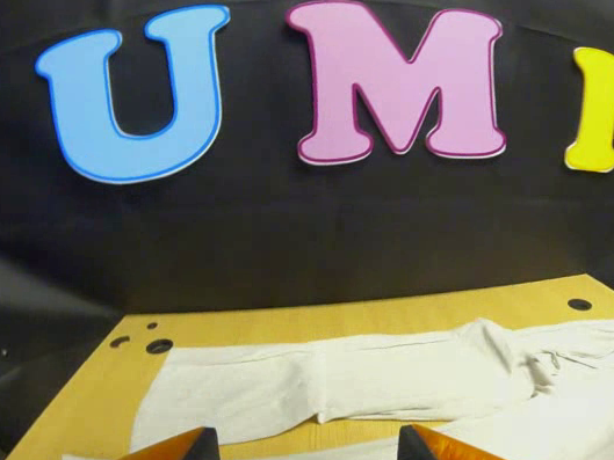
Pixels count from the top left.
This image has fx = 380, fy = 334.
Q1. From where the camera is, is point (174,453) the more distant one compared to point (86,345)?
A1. no

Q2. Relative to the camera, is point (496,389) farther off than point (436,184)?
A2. no

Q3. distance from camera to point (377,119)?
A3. Roughly 21.6 inches.

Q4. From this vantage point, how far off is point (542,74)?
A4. Depth: 20.4 inches.

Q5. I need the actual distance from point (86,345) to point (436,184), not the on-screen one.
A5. I'd say 32.7 inches.

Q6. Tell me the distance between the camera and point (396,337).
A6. It's about 23.4 inches away.

